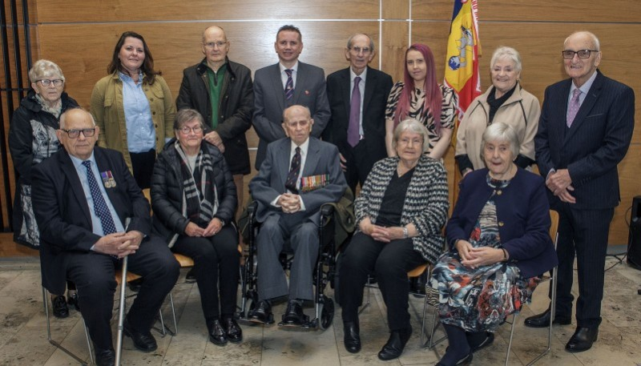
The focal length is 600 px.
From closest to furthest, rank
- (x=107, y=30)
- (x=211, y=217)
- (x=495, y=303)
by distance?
(x=495, y=303), (x=211, y=217), (x=107, y=30)

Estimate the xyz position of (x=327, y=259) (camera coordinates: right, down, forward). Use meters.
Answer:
(0.04, 0.45, 3.47)

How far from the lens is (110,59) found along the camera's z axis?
4.80 meters

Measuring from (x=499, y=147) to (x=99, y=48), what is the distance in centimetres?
333

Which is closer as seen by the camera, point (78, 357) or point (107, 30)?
point (78, 357)

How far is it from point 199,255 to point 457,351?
1.47 m

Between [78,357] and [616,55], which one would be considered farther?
[616,55]

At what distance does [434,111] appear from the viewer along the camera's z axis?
3859 mm

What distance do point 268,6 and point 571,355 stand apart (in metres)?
3.34

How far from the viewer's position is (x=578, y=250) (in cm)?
332

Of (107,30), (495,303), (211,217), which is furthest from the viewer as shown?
(107,30)

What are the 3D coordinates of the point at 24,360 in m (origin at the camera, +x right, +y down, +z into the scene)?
(-1.59, 0.95, 3.20)

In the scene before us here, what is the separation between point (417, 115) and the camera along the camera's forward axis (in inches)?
153

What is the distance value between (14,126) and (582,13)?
435 cm

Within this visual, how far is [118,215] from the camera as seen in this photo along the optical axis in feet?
10.7

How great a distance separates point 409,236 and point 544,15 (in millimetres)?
2706

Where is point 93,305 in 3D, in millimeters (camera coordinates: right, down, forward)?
(-1118, 603, 2936)

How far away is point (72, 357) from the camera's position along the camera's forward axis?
324cm

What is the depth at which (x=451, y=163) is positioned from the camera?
5051mm

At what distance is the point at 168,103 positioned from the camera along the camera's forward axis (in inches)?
161

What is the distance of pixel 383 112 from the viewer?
412cm

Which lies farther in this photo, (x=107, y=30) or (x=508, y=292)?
(x=107, y=30)

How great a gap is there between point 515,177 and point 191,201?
181cm
